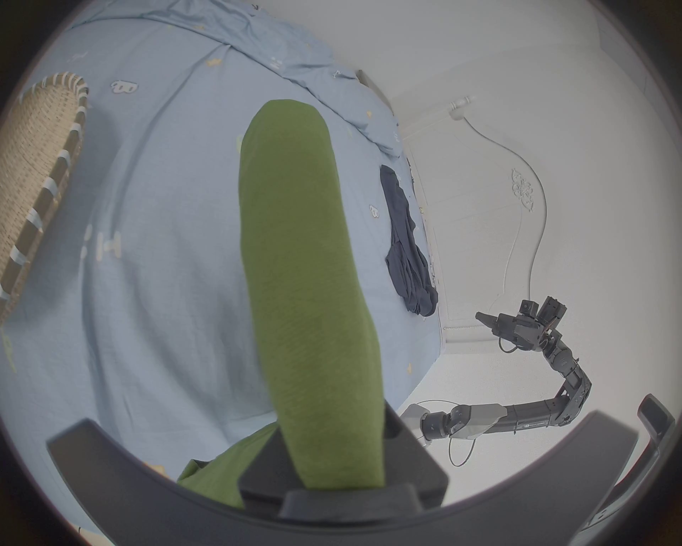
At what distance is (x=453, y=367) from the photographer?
825 mm

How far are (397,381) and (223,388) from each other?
434 mm

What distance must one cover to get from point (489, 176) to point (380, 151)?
591 mm

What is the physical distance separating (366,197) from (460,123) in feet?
3.22

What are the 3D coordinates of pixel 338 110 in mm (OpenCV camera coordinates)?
(-8, -518, 468)

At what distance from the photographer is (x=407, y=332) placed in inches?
21.05

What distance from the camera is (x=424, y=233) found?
0.92m

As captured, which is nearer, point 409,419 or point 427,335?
point 409,419

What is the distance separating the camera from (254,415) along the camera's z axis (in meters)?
0.18

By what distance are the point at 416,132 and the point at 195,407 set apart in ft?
4.97

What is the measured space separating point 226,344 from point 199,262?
3.78 inches

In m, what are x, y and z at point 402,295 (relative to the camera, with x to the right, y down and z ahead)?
(0.182, 0.066, 0.525)

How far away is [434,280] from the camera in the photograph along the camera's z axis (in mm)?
890

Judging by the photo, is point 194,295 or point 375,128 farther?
point 375,128

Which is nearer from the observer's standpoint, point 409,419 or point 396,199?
point 409,419

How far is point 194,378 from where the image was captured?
144 millimetres

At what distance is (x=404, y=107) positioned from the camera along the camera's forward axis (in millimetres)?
1134

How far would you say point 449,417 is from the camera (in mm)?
398

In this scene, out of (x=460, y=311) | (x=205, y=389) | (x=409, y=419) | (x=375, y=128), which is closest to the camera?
(x=205, y=389)

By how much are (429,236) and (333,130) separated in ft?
2.42

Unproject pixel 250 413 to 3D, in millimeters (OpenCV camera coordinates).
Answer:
(-110, 171, 177)

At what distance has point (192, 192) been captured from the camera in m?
0.17

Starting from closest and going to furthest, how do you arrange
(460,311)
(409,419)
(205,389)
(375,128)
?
(205,389) → (409,419) → (375,128) → (460,311)
